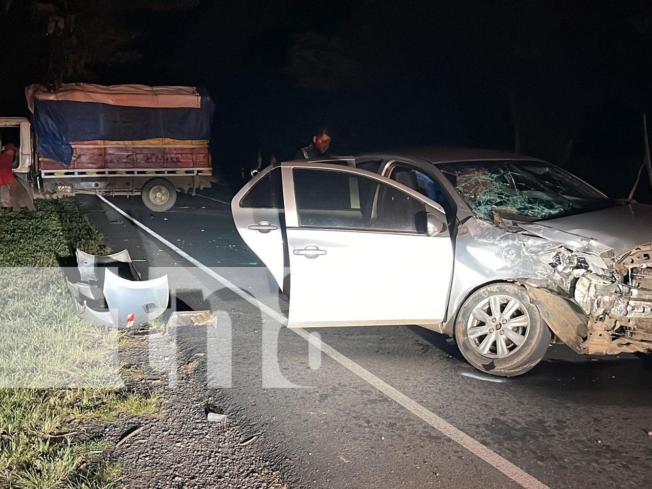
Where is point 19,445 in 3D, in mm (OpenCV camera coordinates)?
(-1662, 1093, 3453)

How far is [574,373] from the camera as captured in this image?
16.1 ft

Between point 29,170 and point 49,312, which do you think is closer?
point 49,312

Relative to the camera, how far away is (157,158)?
1443cm

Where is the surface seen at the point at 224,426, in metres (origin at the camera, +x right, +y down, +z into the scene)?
(-0.63, 1.13, 3.96)

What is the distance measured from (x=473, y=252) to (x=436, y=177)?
3.13 ft

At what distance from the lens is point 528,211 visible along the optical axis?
5326 millimetres

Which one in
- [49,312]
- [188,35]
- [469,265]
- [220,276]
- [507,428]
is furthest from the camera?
[188,35]

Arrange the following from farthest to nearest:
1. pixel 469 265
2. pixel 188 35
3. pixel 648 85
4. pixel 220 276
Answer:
pixel 188 35 > pixel 648 85 > pixel 220 276 > pixel 469 265

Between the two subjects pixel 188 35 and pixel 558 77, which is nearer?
pixel 558 77

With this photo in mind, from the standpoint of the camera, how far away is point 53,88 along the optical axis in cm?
1437

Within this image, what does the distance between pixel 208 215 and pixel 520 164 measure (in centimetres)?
839

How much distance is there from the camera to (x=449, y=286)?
4900 mm

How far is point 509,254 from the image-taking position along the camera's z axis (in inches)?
185

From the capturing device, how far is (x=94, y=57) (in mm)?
28004

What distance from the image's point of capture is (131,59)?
32.4 meters

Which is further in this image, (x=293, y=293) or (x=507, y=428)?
(x=293, y=293)

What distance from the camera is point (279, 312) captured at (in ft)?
20.8

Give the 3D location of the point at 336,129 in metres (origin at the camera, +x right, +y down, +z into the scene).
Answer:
(0.44, -4.67, 25.97)

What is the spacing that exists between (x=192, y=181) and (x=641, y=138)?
33.6ft

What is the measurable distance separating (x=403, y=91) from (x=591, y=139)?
942cm

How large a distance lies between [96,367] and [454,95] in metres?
18.5

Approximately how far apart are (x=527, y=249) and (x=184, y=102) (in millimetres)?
11657
